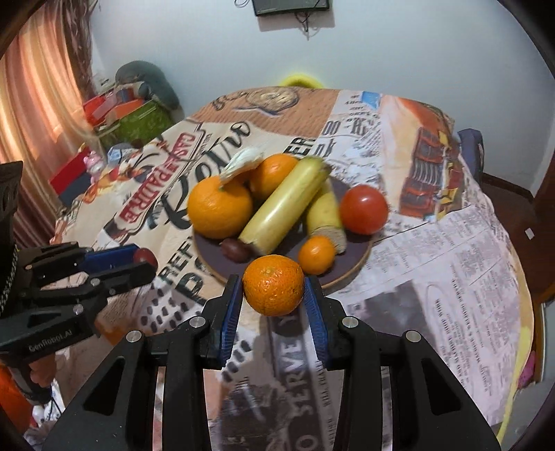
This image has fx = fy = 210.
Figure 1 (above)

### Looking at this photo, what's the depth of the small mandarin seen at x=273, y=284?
About 11 centimetres

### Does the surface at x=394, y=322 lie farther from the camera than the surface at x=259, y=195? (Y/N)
N

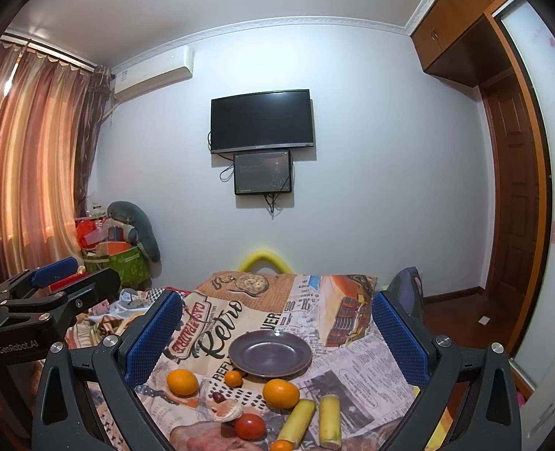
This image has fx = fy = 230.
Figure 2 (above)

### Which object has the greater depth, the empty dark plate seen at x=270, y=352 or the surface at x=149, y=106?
The surface at x=149, y=106

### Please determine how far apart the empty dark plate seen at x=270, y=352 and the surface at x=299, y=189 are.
About 122 centimetres

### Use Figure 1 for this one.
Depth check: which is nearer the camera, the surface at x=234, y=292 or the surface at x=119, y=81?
The surface at x=234, y=292

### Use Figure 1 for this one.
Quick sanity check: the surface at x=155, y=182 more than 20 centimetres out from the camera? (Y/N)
Y

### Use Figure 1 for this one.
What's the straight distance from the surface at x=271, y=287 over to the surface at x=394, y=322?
About 12 centimetres

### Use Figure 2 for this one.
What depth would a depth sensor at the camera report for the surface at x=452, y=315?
About 132 centimetres

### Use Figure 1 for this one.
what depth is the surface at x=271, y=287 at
About 11 centimetres

